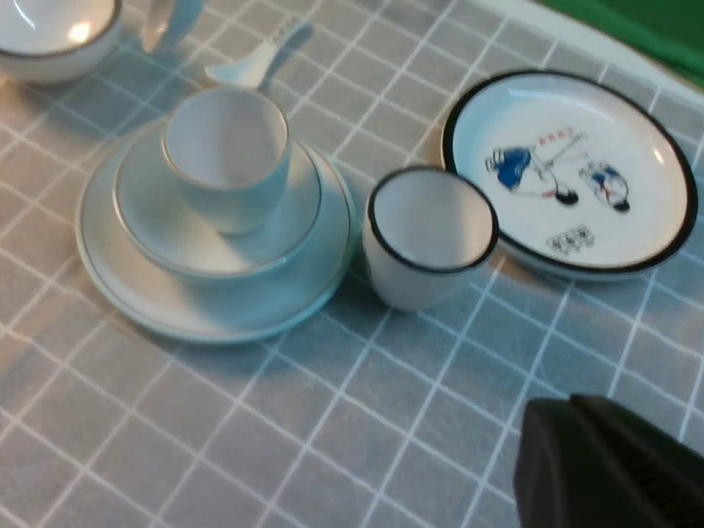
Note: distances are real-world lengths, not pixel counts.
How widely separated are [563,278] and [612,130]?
5.82 inches

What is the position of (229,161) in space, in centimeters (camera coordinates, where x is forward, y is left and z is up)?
(38.0, 7.0, 5.9)

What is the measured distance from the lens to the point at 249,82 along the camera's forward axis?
1.664 feet

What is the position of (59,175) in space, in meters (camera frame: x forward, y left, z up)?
(0.450, 0.201, 0.061)

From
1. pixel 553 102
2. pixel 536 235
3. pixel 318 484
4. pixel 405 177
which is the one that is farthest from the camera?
pixel 553 102

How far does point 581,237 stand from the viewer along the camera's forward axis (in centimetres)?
49.1

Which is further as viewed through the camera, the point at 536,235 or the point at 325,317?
the point at 536,235

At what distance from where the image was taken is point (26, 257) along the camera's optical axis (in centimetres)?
41.7

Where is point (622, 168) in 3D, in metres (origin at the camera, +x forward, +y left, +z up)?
(0.528, -0.209, 0.074)

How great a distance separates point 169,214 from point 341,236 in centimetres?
11.2

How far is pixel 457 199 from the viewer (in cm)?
41.0

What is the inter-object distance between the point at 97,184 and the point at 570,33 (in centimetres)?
43.1

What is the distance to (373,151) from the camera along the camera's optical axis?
0.506 metres

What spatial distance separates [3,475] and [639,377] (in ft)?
1.281

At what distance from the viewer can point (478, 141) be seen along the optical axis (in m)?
0.520

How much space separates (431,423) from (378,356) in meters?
0.052

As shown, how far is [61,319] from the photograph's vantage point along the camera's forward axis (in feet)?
1.317

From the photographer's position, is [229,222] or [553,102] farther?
[553,102]

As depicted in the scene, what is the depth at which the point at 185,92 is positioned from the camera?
504 millimetres

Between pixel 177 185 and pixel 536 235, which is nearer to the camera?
pixel 177 185

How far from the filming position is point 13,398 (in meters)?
0.374

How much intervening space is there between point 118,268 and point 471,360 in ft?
0.760

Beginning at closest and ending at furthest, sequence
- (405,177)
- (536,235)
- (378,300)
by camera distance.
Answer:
(405,177), (378,300), (536,235)
